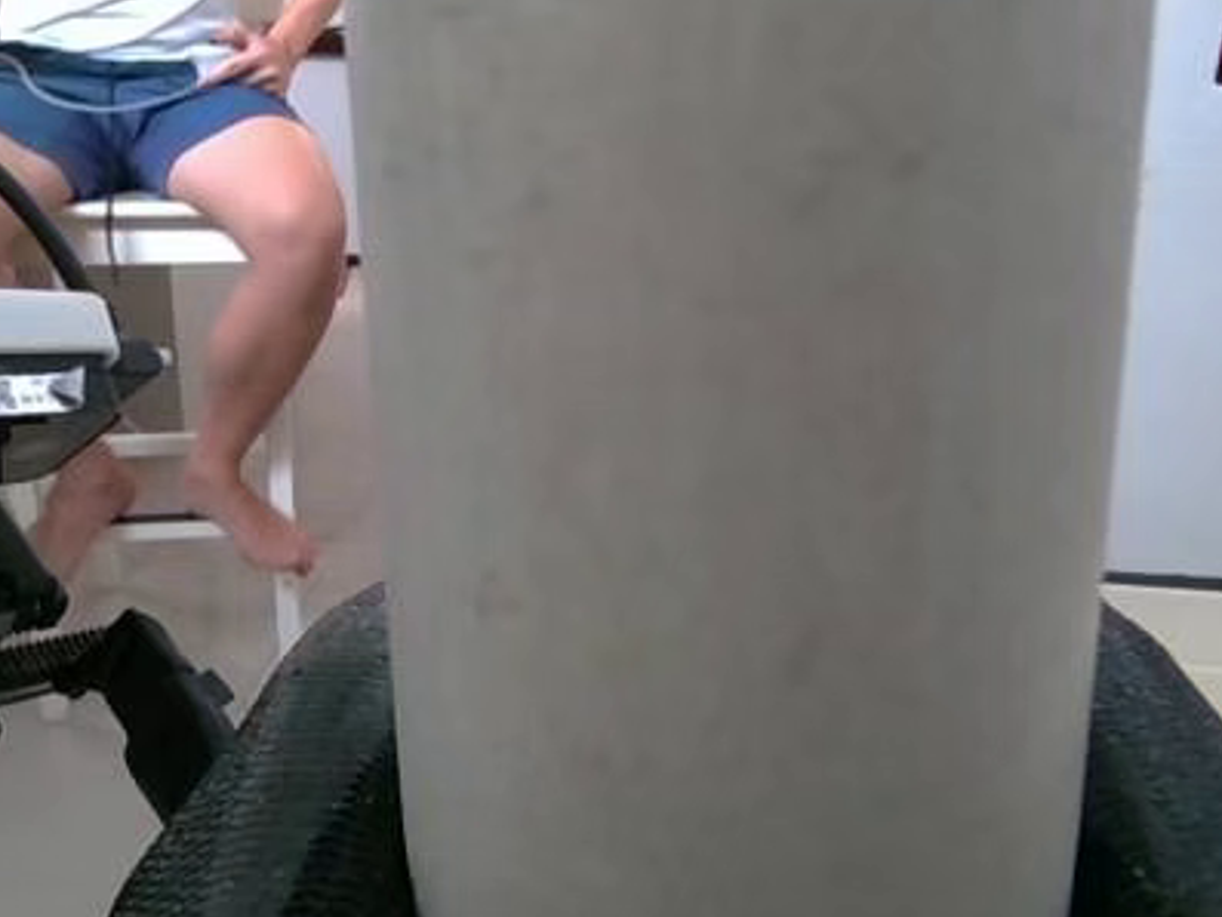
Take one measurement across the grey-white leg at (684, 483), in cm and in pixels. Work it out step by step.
Actual span ≈ 3.4 cm
Opposite edges: (383, 483), (1109, 483)
Apparent span = 1109 - 383 = 726 px
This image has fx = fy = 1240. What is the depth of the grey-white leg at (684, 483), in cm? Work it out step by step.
Depth = focal length × actual span / apparent span = 1240 × 3.4 / 726 = 5.8 cm
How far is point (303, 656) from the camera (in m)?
0.075
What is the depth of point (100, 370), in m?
0.259
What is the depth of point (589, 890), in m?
0.057
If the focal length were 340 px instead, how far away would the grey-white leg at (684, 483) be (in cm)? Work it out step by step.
Depth = focal length × actual span / apparent span = 340 × 3.4 / 726 = 1.6 cm
